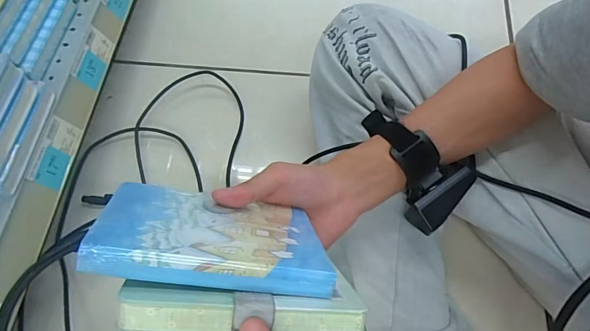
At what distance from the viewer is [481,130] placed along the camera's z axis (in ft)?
1.193

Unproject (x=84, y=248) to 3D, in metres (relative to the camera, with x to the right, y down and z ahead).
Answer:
(-0.112, 0.044, 0.214)

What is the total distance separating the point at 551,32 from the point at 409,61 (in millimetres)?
134

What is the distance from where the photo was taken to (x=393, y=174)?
35.3 centimetres

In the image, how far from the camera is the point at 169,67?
616 mm

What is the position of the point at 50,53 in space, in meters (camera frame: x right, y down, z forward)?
(-0.295, -0.136, 0.485)

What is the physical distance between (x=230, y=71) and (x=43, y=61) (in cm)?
23.8

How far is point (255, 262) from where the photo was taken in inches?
9.29

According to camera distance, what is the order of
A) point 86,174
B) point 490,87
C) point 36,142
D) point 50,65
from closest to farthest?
point 490,87 < point 36,142 < point 50,65 < point 86,174

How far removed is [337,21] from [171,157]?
28.1 cm

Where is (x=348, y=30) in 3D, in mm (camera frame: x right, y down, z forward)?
(58, -147, 439)

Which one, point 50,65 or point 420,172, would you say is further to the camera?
point 50,65

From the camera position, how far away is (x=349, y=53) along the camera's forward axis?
1.414 feet

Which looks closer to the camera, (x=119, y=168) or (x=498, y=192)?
(x=498, y=192)

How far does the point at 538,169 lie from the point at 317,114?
22.9 centimetres

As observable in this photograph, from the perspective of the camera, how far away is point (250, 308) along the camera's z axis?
224 mm

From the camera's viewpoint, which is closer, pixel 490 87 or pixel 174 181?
pixel 490 87

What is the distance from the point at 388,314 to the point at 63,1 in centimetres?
52.8

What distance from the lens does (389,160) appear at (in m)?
0.352

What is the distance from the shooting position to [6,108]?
391 mm

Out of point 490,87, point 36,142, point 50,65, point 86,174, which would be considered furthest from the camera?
point 86,174

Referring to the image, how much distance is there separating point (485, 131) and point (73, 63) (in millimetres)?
467

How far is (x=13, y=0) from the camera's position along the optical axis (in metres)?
0.445
